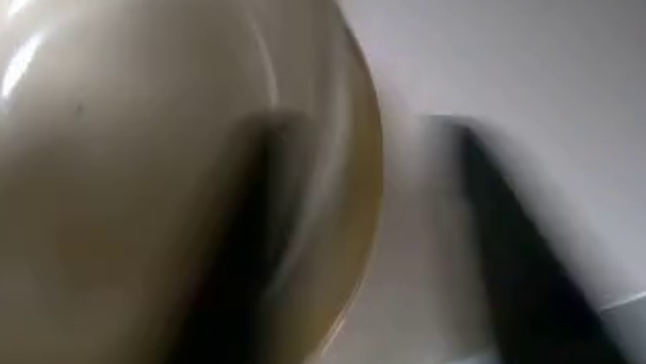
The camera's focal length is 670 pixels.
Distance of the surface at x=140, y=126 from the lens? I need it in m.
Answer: about 0.158 m
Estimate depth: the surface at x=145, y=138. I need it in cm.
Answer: about 15.8 cm
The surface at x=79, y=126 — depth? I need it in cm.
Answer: about 16.0 cm
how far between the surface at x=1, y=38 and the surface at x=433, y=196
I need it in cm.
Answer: about 11.8 cm
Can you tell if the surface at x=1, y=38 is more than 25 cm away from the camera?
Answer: no
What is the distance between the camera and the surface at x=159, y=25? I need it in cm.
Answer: about 15.5 cm
